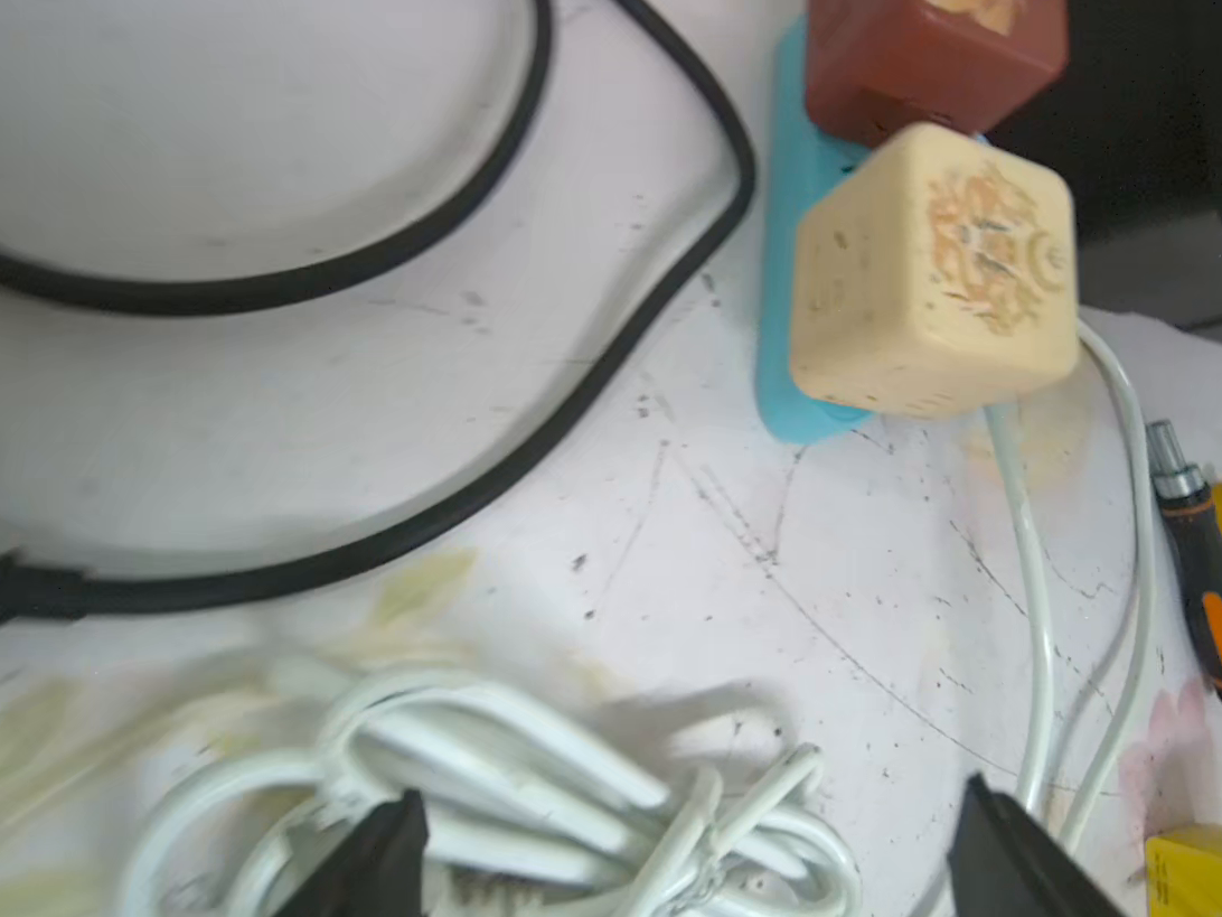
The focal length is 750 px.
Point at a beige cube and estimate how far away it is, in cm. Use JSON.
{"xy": [936, 296], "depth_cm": 18.1}
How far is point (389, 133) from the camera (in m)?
0.197
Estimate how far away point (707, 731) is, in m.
0.229
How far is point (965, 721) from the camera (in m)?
0.299
